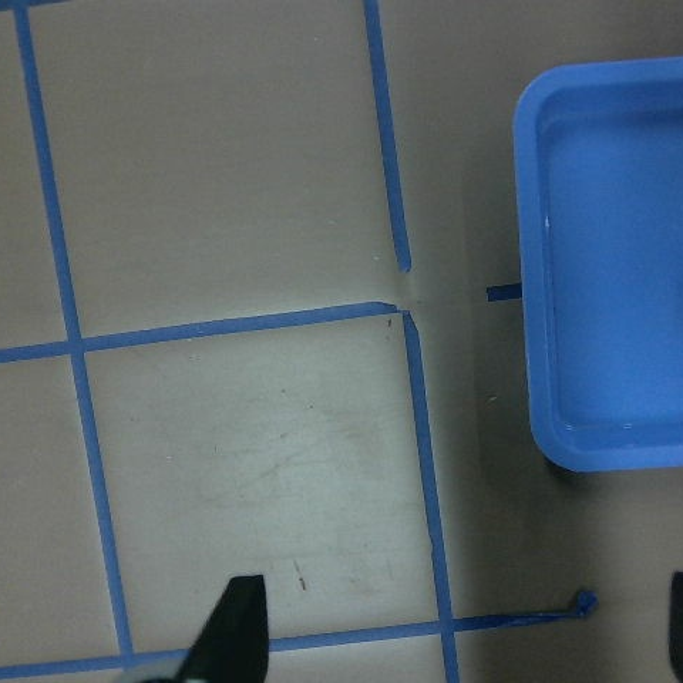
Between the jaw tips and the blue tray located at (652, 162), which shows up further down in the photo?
the jaw tips
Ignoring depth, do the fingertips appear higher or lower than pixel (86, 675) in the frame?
higher
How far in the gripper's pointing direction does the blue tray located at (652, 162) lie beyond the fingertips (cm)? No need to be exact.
31 cm
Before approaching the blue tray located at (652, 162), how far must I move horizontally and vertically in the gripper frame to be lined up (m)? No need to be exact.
0.15 m right; 0.15 m up
